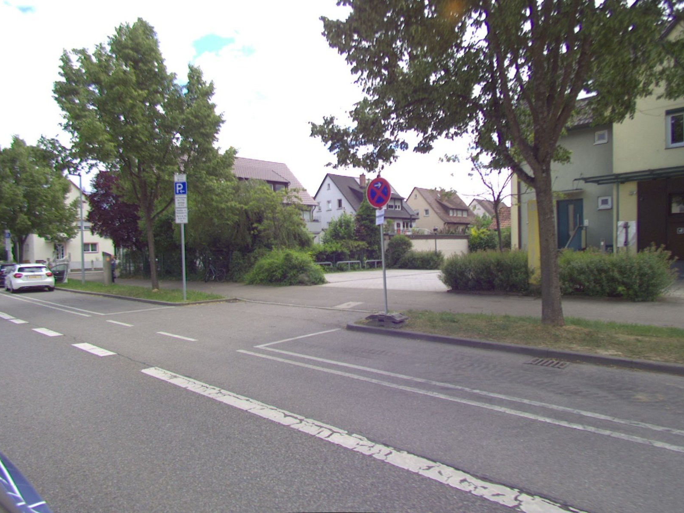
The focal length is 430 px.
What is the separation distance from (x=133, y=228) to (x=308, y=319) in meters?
21.1

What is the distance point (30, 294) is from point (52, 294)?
1.39m

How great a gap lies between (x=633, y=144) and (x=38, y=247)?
2330 inches

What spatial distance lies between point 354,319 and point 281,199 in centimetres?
977

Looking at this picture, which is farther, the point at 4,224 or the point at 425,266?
the point at 4,224

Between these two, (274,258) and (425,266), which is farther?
(425,266)

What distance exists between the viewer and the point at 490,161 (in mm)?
10212

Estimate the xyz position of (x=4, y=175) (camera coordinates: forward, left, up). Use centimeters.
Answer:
(3378, 2683, 627)

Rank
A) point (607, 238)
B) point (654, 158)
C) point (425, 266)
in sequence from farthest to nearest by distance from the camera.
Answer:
point (425, 266), point (607, 238), point (654, 158)

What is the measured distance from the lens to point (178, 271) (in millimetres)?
24291

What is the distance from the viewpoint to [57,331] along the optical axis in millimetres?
9286

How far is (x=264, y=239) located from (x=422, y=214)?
154 feet

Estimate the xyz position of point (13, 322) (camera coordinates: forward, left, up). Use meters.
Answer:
(10.83, 8.35, -1.63)

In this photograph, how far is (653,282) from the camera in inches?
374

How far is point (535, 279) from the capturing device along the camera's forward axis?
11.4m

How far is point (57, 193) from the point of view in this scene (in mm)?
35851

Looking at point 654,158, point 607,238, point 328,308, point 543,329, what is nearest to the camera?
point 543,329

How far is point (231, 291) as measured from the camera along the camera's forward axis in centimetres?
1714

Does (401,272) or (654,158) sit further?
(401,272)

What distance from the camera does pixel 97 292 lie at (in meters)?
19.5

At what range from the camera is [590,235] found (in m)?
18.2

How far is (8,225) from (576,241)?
40.1m

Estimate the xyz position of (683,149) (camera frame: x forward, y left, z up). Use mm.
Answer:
(15011, -12010, 3650)
